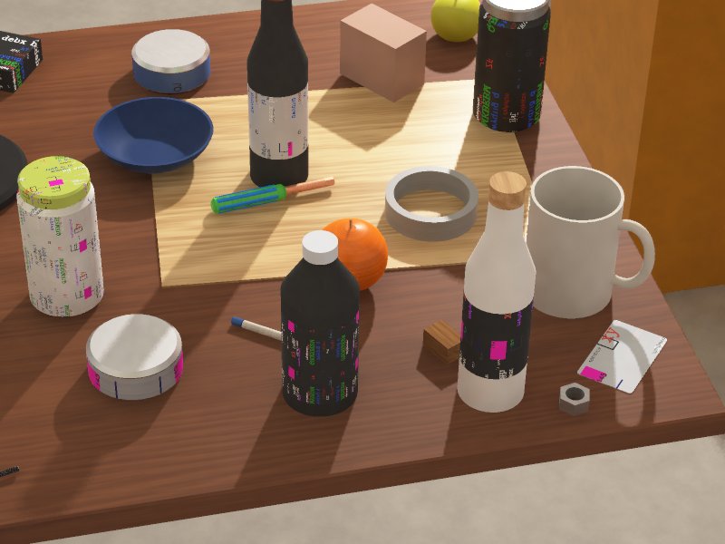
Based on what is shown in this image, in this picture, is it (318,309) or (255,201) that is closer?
(318,309)

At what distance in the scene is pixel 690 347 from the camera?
5.530ft

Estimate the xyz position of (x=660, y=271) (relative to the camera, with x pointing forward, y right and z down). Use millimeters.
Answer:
(3026, 493, -1)

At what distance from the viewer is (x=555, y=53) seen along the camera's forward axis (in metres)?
3.195

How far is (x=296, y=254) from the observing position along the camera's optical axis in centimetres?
177.7

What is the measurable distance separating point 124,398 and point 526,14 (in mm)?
578

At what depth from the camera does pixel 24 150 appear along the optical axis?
1906 millimetres

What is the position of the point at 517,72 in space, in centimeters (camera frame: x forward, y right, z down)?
(188.6, 15.9, -20.6)

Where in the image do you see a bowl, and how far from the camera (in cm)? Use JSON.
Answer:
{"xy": [153, 134], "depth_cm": 192.1}

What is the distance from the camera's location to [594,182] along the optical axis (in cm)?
170.9

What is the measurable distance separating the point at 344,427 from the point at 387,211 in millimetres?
294

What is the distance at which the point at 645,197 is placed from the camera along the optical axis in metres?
2.914

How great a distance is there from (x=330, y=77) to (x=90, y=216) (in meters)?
0.460

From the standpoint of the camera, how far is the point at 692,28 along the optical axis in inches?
107.23

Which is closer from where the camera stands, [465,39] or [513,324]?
[513,324]

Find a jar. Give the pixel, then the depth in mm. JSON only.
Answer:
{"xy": [60, 236], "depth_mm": 1635}

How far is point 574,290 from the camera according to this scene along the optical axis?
1.692 m

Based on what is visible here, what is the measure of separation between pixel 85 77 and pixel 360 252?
48.3 centimetres

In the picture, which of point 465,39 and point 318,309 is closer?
point 318,309
